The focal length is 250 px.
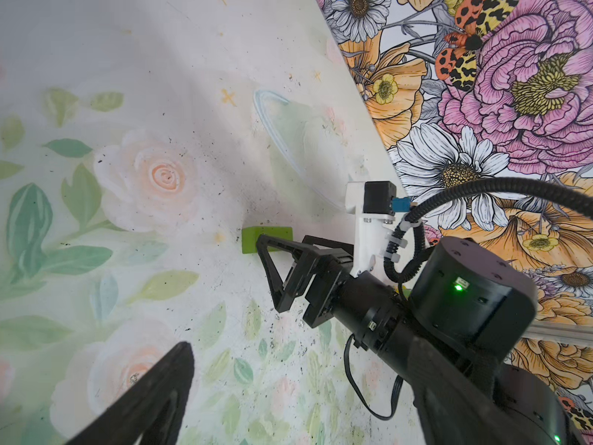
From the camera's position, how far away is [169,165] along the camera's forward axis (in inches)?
10.52

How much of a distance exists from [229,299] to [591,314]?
0.997 metres

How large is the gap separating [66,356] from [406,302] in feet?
0.919

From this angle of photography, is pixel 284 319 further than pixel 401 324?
Yes

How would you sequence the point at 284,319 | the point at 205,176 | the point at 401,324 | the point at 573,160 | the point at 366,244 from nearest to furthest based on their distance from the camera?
the point at 401,324 < the point at 366,244 < the point at 205,176 < the point at 284,319 < the point at 573,160

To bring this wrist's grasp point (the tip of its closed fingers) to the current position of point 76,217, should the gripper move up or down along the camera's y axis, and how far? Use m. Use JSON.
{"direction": "up", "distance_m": 0.052}

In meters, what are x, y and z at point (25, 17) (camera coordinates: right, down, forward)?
(-0.220, -0.156, 0.204)

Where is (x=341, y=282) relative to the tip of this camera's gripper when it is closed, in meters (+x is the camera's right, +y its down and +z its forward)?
(0.041, 0.005, 0.145)

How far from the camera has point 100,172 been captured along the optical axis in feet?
0.744

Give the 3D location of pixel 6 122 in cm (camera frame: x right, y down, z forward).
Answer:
(-21.8, -7.0, 19.1)

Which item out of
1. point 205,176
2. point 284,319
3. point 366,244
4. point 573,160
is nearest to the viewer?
point 366,244

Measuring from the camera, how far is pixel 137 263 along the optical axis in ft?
0.785

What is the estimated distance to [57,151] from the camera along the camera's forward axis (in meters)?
0.209

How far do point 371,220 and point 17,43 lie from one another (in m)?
0.327

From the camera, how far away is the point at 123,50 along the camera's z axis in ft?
0.817

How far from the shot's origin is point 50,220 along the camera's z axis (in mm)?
202

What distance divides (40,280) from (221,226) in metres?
0.151

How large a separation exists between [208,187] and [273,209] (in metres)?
0.096

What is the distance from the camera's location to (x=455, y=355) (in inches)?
7.53

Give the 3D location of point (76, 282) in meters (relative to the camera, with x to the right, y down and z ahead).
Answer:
(-0.178, 0.045, 0.209)

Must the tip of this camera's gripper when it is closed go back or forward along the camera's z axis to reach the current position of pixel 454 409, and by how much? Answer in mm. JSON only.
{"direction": "back", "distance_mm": 24}

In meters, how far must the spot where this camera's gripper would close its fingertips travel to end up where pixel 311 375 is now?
0.318

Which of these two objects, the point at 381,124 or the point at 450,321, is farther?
the point at 381,124

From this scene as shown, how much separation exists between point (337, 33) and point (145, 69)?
46.0 cm

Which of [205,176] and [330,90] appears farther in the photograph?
[330,90]

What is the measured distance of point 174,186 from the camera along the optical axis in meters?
0.268

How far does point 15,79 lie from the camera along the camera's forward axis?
19.6 centimetres
